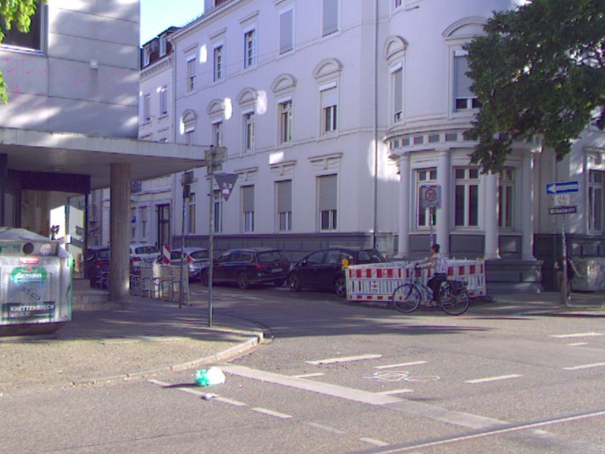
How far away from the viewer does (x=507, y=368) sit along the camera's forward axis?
375 inches

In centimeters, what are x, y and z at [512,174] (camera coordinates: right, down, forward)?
(678, -166, 2656)

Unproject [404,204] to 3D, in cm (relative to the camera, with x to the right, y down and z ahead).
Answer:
(338, -72, 2680)

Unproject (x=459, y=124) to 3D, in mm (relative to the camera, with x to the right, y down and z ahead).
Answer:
(4150, -2693, 21569)

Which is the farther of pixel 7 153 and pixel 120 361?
pixel 7 153

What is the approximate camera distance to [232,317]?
14969 millimetres

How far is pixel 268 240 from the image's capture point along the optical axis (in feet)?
108

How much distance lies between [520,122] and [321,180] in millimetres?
9439

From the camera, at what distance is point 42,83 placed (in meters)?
14.6

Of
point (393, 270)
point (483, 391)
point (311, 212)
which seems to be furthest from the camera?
point (311, 212)

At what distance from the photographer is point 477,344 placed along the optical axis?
1187 cm

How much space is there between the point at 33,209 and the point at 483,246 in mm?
14743

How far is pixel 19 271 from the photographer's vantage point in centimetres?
1029

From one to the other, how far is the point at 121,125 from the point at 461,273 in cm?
1098

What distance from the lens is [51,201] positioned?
64.7ft

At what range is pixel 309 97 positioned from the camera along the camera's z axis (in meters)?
30.9

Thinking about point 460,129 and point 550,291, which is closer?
point 460,129

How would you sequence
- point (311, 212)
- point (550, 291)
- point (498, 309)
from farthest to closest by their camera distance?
point (311, 212) → point (550, 291) → point (498, 309)

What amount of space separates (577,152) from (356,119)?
7.62m

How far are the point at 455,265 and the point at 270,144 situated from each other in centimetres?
1314

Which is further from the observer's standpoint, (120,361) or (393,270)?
(393,270)

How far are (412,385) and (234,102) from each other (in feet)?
94.9

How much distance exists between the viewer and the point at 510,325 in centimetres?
1444
